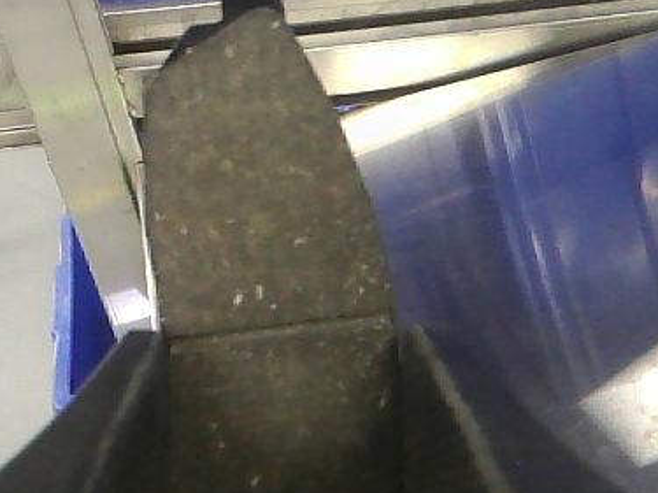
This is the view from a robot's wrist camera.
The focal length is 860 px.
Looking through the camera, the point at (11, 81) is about 24 inches away.
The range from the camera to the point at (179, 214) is 5 inches.
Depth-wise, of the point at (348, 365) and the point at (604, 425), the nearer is the point at (348, 365).
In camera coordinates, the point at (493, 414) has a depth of 4 inches.
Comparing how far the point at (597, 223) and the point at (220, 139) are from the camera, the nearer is the point at (220, 139).
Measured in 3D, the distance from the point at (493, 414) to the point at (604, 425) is 12 inches.
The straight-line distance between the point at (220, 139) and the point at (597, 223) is 16 inches.
